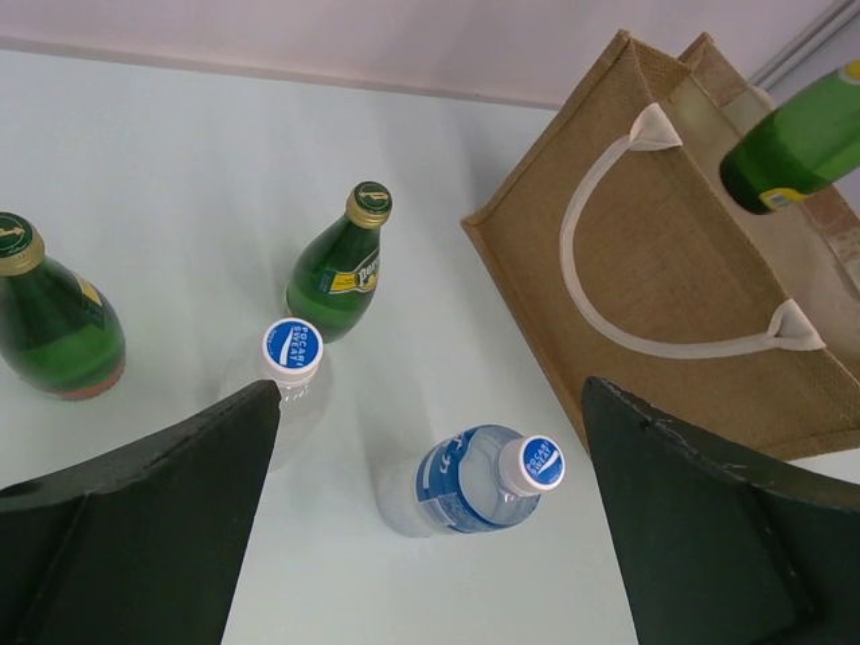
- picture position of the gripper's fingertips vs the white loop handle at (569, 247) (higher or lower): lower
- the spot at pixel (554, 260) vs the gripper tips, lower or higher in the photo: higher
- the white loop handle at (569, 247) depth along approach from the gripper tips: 27 centimeters
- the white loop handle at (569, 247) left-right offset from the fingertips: right: 12 centimeters
